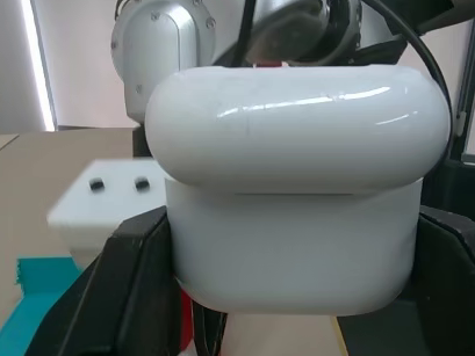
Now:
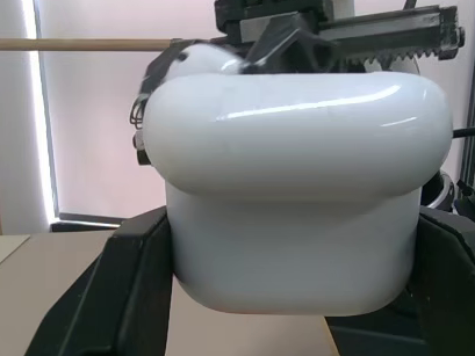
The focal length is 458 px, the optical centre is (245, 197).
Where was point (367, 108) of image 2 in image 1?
moved
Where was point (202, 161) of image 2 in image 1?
moved
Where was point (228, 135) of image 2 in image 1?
moved
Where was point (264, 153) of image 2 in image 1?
moved
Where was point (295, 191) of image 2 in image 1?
moved
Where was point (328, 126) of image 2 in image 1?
moved
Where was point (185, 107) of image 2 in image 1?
moved
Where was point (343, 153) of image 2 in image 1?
moved
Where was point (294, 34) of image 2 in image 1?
moved
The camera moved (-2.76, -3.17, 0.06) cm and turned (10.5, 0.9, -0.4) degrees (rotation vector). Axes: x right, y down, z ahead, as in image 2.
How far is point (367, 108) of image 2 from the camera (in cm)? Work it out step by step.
In image 1: it moved, so can't triangulate
Depth ≈ 7.2 cm
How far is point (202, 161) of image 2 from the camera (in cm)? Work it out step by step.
In image 1: it moved, so can't triangulate
Depth ≈ 7.5 cm
